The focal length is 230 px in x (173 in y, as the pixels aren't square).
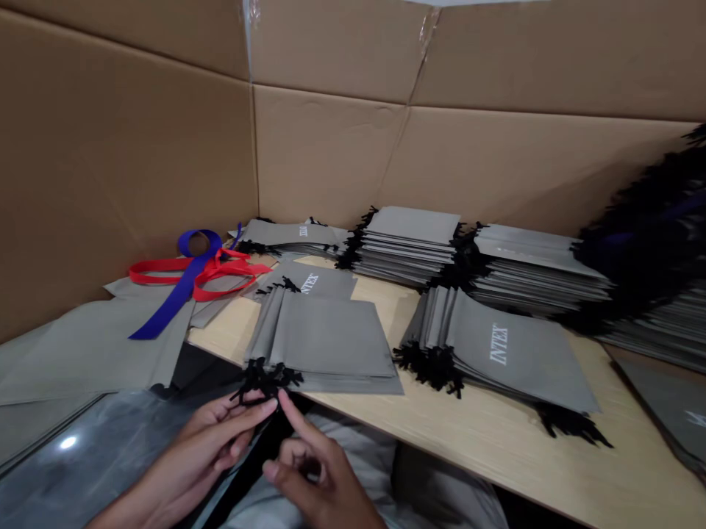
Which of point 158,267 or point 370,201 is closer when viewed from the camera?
point 158,267

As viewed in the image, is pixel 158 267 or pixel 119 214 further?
pixel 119 214

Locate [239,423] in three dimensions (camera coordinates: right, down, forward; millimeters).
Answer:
(-121, 227, 236)

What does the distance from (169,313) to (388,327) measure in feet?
1.21

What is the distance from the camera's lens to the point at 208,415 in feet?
0.81

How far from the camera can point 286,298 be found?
1.299 ft

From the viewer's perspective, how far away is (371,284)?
53.9cm

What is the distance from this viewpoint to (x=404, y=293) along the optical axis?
53.4 cm

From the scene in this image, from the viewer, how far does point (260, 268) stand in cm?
48.6

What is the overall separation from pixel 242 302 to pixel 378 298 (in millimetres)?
271

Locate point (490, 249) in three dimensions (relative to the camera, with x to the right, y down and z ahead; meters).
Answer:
(0.273, -0.040, 0.514)

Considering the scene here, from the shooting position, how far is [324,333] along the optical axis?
0.36 metres

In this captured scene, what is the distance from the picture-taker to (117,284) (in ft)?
1.11

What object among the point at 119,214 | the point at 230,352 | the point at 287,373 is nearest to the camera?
the point at 287,373

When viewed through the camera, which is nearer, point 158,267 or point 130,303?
point 130,303

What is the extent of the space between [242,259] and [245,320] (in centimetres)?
18.6

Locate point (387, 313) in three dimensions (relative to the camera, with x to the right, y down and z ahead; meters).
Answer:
(0.065, 0.125, 0.463)

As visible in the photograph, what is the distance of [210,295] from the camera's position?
0.39 meters

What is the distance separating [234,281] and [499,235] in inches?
23.10

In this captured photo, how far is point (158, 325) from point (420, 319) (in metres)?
0.41

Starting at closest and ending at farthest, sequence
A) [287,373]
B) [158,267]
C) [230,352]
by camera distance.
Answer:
[287,373]
[230,352]
[158,267]

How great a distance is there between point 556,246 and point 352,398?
561 mm

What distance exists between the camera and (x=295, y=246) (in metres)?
0.58
